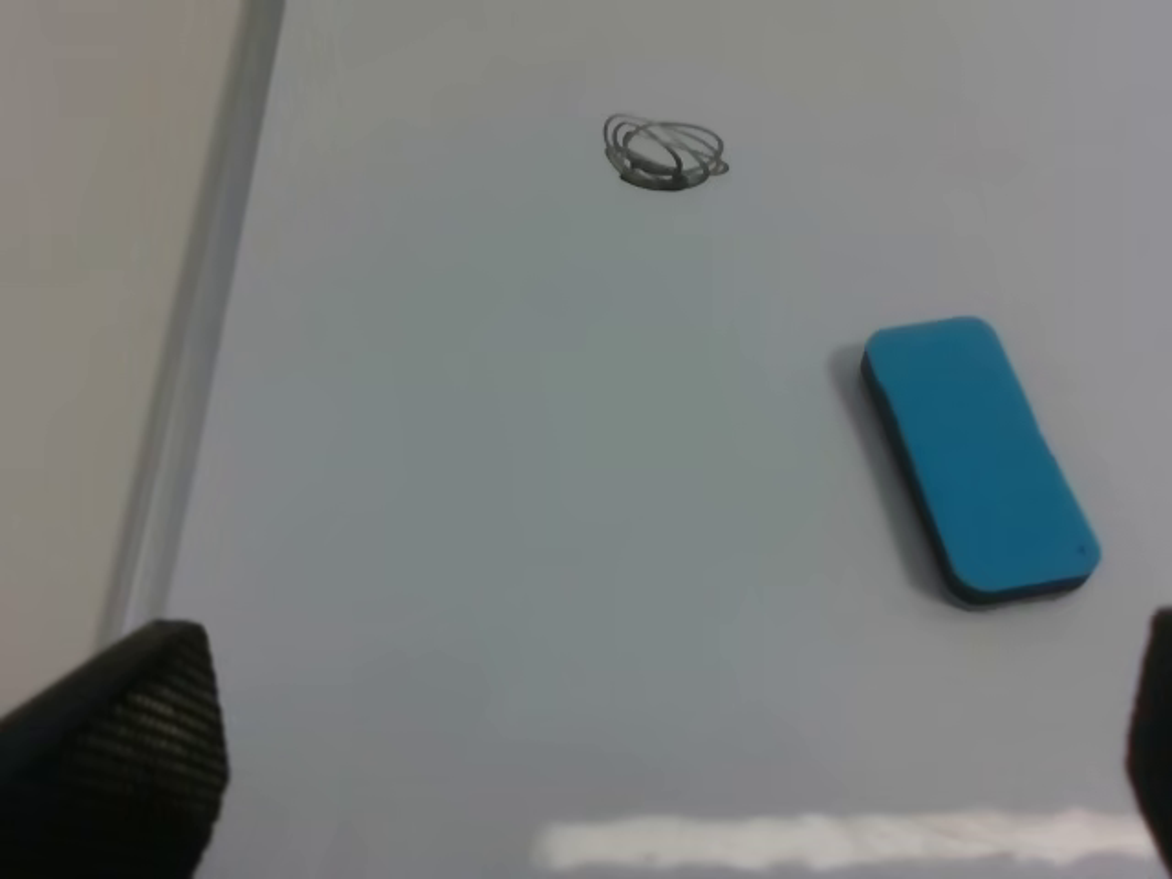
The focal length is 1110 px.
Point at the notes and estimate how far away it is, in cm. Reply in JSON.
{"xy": [663, 151], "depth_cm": 57.3}
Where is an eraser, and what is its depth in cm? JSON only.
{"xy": [980, 458], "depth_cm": 45.4}
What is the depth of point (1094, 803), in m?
0.106
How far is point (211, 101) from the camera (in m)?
0.628
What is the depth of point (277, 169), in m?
0.585
